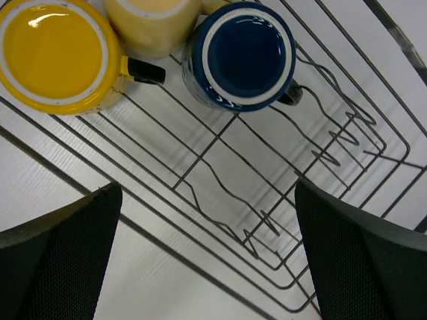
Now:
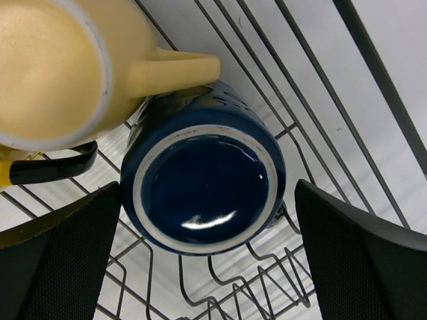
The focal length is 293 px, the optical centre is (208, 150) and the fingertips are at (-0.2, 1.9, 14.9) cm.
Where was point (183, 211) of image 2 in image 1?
[230, 77]
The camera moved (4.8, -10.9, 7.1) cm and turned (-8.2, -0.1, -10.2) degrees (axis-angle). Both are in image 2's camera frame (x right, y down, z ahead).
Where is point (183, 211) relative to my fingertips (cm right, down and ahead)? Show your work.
Match in image 1: (230, 77)
Lens distortion: small
Without the rotation = (230, 77) rotated by (8.2, 0.1, 10.2) degrees = (249, 36)
Shift in y = 36 - 211 = -175 px
Pixels from centre = 36 - 150 = -114 px
Depth = (focal length * move down - pixels from centre * move ahead) / shift = (293 * (-10.9) - (-114) * 7.1) / (-175) = (-3193.7 - (-809.4)) / (-175) = -2384.3 / (-175) = 13.6 cm
Right of the camera = (x - centre x) * depth / focal length = (183 - 208) * 13.6 / 293 = -1.2 cm
Down from the camera = (y - centre y) * depth / focal length = (211 - 150) * 13.6 / 293 = 2.8 cm
Offset = (right, down, depth) - fingertips = (-1.2, 2.8, 13.6) - (-0.2, 1.9, 14.9) = (-1.0, 0.9, -1.3) cm
Between the fingers? yes
